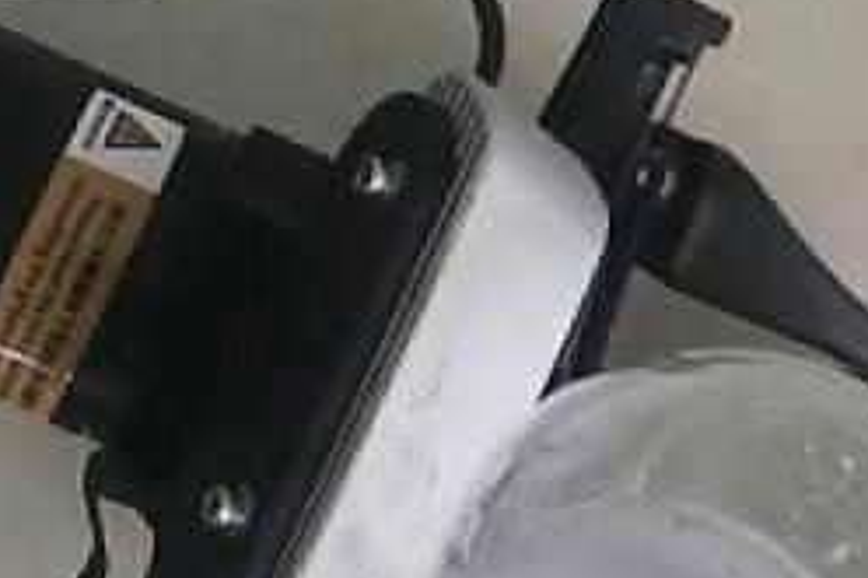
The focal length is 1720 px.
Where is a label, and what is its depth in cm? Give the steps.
Position in the image: (99, 197)
Edges: (4, 400), (142, 105)
Apparent size = sqrt((142 - 4)^2 + (400 - 105)^2) = 326 px
Physical size ≈ 5.2 cm
Distance from the camera = focal length * physical size / apparent size = 1720 * 5.2 / 326 = 27.4 cm
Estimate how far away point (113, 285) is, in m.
0.27
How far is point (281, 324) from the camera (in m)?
0.23
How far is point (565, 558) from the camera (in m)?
0.14
